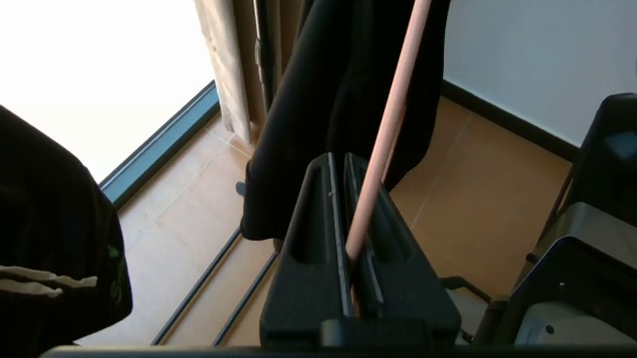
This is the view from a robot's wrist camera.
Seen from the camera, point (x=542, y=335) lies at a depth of 11.9 inches.
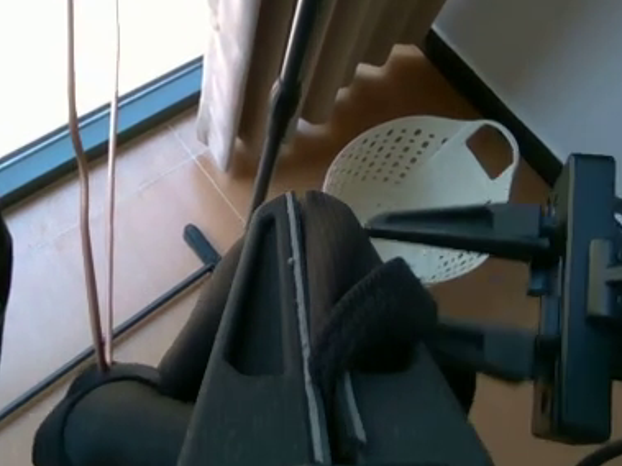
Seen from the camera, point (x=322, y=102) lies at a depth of 54.3 inches.
